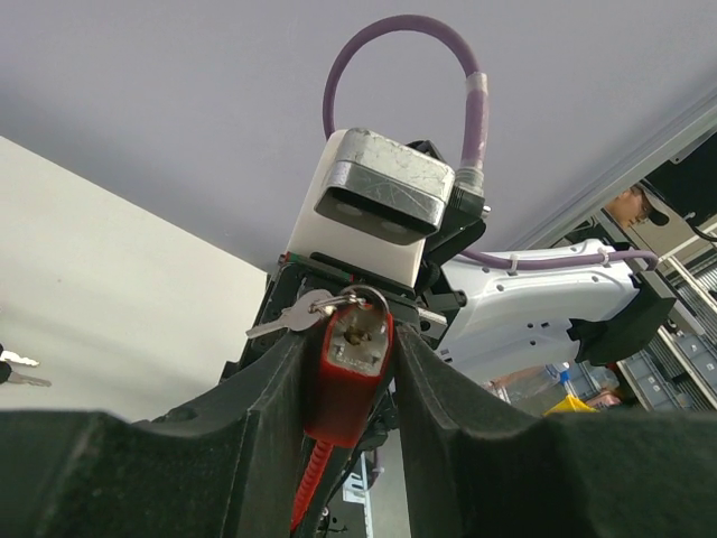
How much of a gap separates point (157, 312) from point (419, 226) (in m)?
0.442

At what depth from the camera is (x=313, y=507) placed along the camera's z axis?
0.168 metres

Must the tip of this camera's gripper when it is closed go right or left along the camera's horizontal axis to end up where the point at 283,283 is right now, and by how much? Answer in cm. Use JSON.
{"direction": "left", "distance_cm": 2.9}

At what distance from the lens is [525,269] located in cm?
36.6

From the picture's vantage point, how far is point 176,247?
59.4 centimetres

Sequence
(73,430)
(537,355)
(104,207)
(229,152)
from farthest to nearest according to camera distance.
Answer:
1. (229,152)
2. (104,207)
3. (537,355)
4. (73,430)

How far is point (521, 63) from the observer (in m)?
0.552

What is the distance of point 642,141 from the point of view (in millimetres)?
641

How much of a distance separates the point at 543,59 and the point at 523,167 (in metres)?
0.158

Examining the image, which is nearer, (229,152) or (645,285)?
(645,285)

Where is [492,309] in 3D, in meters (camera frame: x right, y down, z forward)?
(0.104, 0.028, 0.346)

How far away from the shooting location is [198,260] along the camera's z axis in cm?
60.9

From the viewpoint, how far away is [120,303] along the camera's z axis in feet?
1.590

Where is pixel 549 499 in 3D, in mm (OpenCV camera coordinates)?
(15, 18, 35)

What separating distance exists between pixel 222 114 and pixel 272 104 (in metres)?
0.069

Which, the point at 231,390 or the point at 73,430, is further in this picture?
the point at 231,390

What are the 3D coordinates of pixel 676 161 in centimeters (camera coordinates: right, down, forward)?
(53.0, -18.9, 72.4)

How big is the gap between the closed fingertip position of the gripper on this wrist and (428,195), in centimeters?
5.4

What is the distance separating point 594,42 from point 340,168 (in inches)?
21.75

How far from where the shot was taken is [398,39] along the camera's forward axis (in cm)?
52.4

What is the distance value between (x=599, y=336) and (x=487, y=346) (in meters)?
0.105

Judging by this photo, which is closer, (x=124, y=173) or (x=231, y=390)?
(x=231, y=390)

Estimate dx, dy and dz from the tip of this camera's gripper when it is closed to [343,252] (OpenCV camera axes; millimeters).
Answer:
(-5, -29, 70)

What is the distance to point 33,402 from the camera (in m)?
0.368

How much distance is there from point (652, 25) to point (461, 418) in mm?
661

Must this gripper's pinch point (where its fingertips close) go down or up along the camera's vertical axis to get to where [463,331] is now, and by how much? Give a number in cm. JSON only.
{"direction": "down", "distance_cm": 2.6}

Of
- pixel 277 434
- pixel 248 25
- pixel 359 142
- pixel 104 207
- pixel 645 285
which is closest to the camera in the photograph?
pixel 277 434
